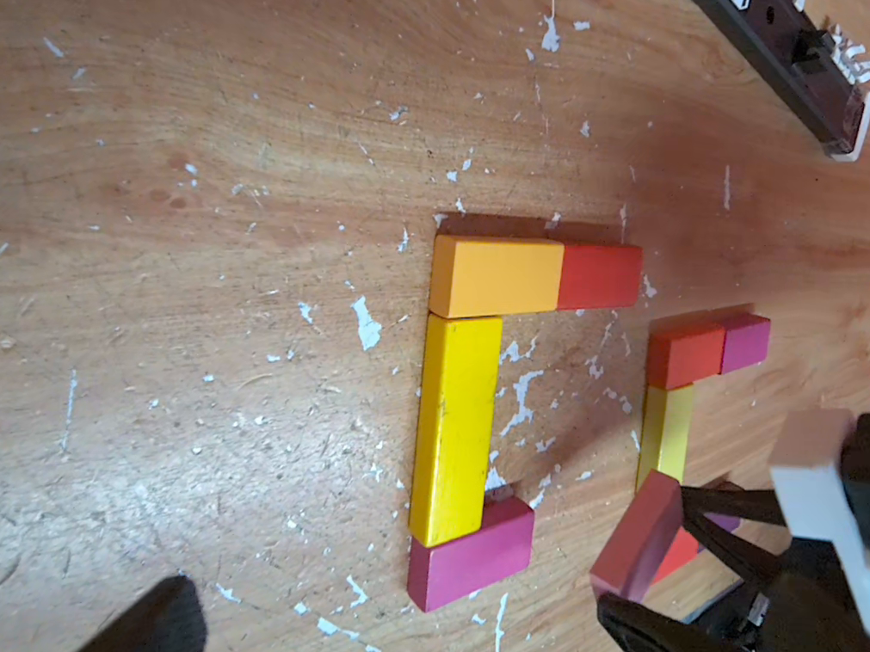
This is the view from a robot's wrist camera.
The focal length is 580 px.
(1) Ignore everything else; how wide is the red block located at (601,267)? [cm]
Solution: 2.9
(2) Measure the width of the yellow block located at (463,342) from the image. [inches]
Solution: 1.3
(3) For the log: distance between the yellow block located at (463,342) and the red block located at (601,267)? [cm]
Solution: 8.3
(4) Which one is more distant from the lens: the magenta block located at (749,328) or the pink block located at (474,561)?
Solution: magenta block
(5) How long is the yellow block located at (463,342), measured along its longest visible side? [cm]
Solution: 9.0
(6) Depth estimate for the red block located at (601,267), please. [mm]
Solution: 276
